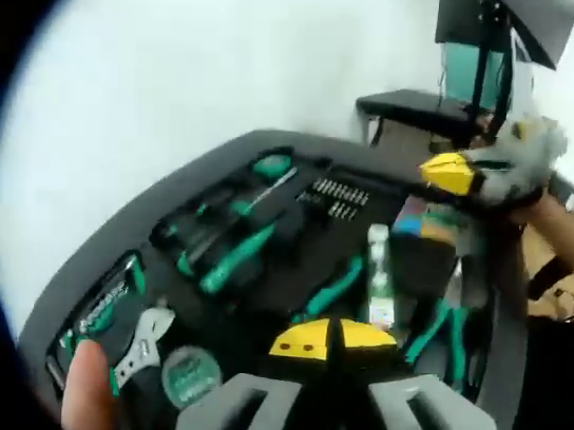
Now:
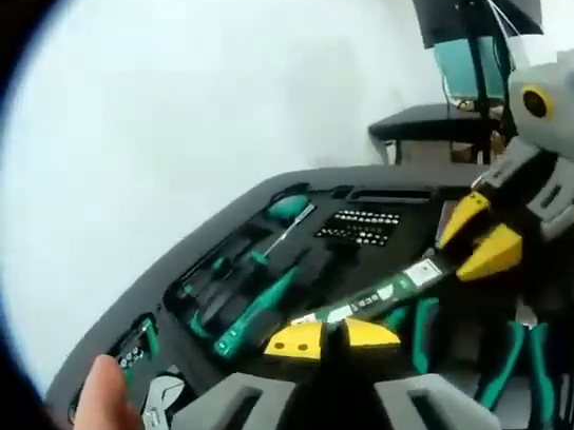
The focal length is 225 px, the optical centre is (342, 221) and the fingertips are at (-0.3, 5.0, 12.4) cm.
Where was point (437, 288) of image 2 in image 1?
[389, 263]
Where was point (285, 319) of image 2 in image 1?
[266, 266]
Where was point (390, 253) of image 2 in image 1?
[356, 228]
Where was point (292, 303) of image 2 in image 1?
[271, 253]
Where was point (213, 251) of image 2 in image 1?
[197, 196]
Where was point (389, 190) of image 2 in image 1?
[365, 171]
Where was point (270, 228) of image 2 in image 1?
[253, 182]
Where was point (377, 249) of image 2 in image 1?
[345, 222]
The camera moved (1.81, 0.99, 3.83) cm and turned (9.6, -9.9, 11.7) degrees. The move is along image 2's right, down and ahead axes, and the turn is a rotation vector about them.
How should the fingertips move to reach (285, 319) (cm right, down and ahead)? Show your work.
In image 1: (266, 266)
Lens distortion: small
With the camera's turn undone = (266, 266) rotated by (-9.6, 9.9, -11.7) degrees = (319, 315)
Parallax in x = 319 - 285 = 34 px
Pixels from centre = 319 - 342 = -23 px
Depth = (focal length * move right - pixels from centre * move ahead) / parallax = (225 * 1.81 - (-23) * 3.83) / 34 = (407.25 - (-88.09)) / 34 = 495.34 / 34 = 14.6 cm
Right of the camera ~ -4.1 cm
Down from the camera ~ 7.0 cm
Offset = (right, down, depth) - fingertips = (-4.1, 7.0, 14.6) - (-0.3, 5.0, 12.4) = (-3.8, 2.0, 2.2) cm
If I closed now, would that point be between the fingertips? no
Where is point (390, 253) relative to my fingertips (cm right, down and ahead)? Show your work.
In image 1: (356, 228)
Lens distortion: too large to triangulate
Depth by eye ~ 18.6 cm
Right of the camera = (x - centre x) * depth / focal length = (390 - 342) * 18.6 / 225 = 4.0 cm
Down from the camera = (y - centre y) * depth / focal length = (253 - 221) * 18.6 / 225 = 2.6 cm
Offset = (right, down, depth) - fingertips = (4.0, 2.6, 18.6) - (-0.3, 5.0, 12.4) = (4.3, -2.4, 6.2) cm
If I closed now, would that point be between the fingertips? no
